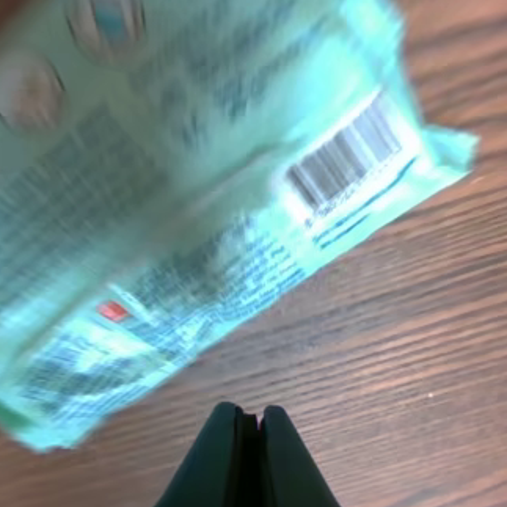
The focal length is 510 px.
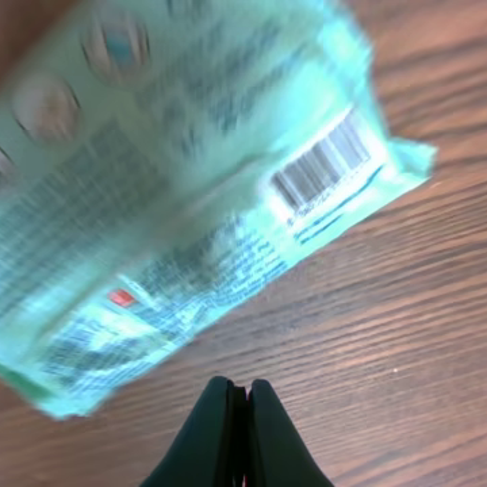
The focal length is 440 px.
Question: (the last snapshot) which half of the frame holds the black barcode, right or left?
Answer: right

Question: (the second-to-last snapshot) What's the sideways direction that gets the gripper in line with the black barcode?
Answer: right

